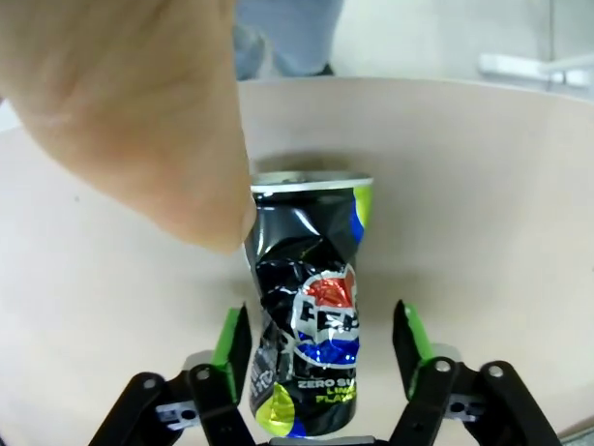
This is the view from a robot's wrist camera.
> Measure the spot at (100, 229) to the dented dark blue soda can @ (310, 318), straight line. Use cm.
They're about 11.8 centimetres apart.
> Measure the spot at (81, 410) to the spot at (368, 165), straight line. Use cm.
They're about 25.1 centimetres apart.
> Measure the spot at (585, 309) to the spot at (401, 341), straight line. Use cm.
They're about 14.5 centimetres apart.
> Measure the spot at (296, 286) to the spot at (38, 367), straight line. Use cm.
They're about 21.6 centimetres apart.
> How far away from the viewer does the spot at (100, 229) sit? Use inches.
About 6.5 inches.
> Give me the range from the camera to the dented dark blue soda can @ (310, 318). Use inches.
The dented dark blue soda can @ (310, 318) sits about 4.8 inches away.
